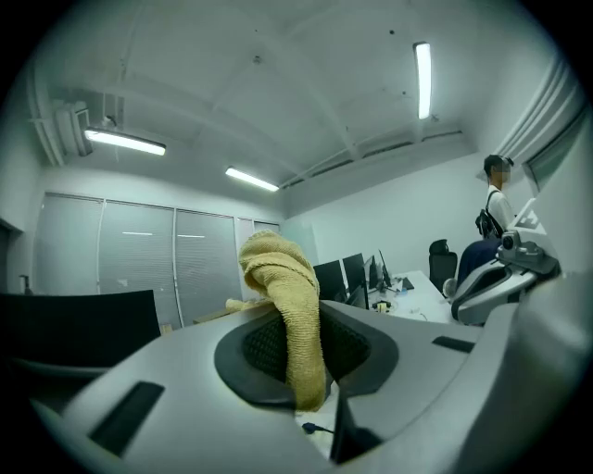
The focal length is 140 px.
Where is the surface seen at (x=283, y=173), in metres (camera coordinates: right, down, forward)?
(-0.411, -1.647, 3.623)

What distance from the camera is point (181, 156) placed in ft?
6.65

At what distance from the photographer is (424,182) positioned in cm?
224.1

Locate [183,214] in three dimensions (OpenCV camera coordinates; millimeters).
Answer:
(-1977, -337, 2014)

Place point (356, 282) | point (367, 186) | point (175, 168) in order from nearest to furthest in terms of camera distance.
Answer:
point (356, 282) < point (175, 168) < point (367, 186)

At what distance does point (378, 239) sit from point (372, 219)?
44.6cm

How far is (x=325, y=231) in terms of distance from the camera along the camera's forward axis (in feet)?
11.10

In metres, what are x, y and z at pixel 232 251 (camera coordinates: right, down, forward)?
(-1.328, 0.356, 2.643)

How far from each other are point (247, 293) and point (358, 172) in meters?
3.76

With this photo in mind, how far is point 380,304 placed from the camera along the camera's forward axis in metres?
0.94

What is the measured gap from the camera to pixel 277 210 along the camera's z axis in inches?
161.36

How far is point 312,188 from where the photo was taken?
12.432 feet

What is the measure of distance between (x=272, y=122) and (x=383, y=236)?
10.102 feet

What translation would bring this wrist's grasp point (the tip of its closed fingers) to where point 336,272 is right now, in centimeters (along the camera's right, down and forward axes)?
(30.9, 26.6, 98.8)

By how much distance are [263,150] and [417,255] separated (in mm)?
3712

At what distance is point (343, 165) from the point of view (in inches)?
132.89

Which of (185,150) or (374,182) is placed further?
(374,182)

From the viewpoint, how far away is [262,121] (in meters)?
2.01

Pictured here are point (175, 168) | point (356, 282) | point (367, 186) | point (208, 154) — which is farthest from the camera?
point (367, 186)

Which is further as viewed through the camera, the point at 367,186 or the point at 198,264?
the point at 367,186

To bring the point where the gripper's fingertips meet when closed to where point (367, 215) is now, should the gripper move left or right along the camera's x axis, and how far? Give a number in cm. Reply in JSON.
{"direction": "right", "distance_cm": 152.5}

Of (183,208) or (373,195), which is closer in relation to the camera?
(183,208)

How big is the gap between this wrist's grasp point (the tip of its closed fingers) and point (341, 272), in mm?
1159

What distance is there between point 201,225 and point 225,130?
1715mm

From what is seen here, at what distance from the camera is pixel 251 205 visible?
3328mm

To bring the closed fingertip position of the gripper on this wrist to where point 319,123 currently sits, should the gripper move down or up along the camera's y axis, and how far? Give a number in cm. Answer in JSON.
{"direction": "up", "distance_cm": 213.1}

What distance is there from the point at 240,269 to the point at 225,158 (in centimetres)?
243.7
